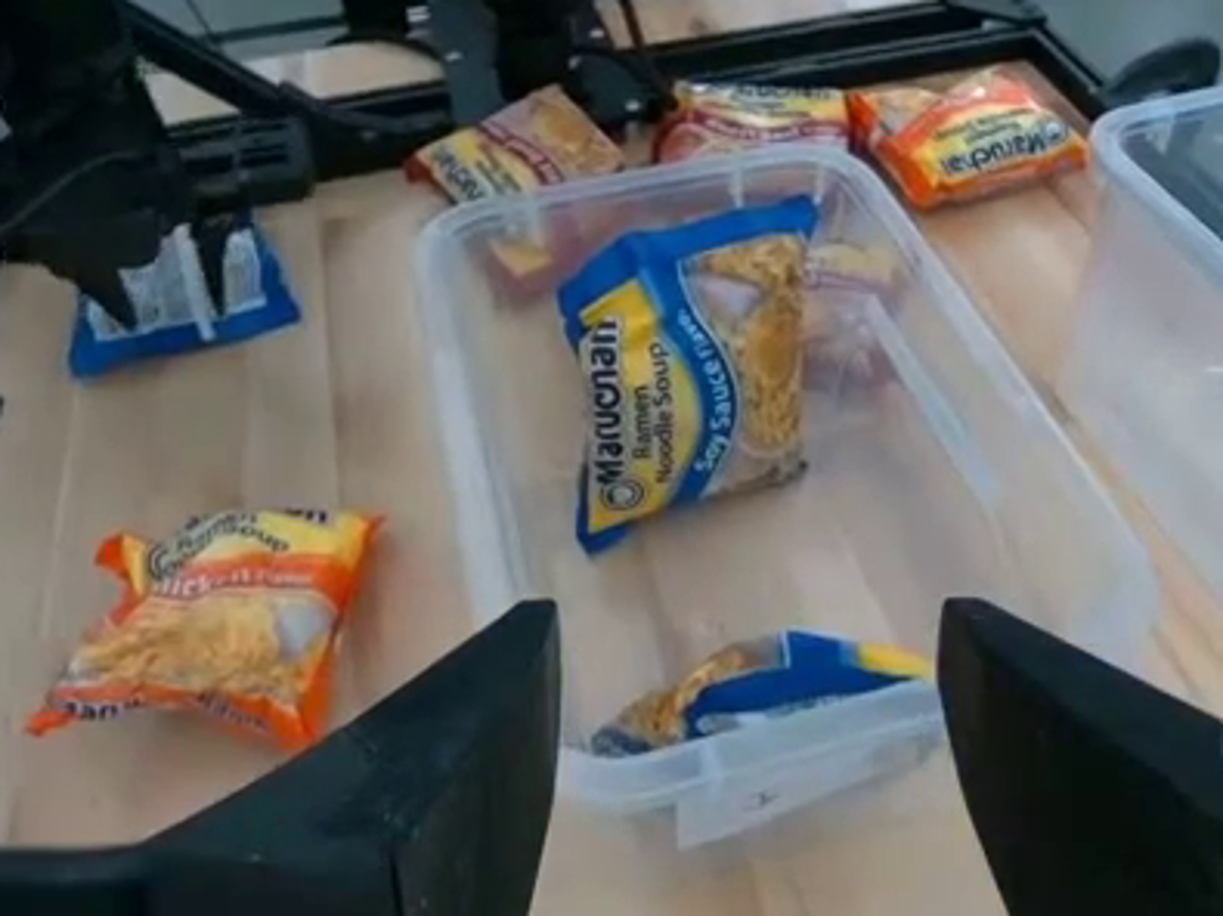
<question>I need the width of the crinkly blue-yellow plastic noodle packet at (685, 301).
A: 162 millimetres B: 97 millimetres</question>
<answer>B</answer>
